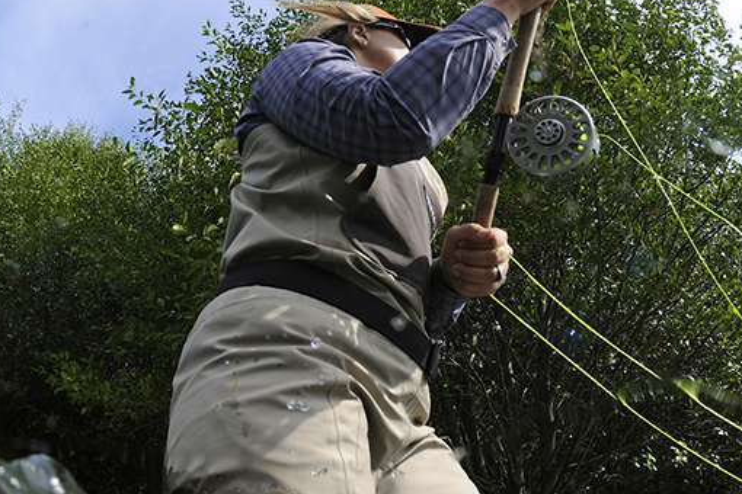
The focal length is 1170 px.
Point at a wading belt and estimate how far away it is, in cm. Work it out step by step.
Pixel: (338, 300)
Endpoints: (242, 265), (440, 349)
Size in the image = √((440 - 242)² + (349 - 265)²) = 215 px
True size ≈ 34.0 cm
Distance = focal length · true size / size in the image = 1170 · 34.0 / 215 = 185.0 cm
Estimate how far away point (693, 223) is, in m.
2.371
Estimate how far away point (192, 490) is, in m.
1.650
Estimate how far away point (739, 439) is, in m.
2.459
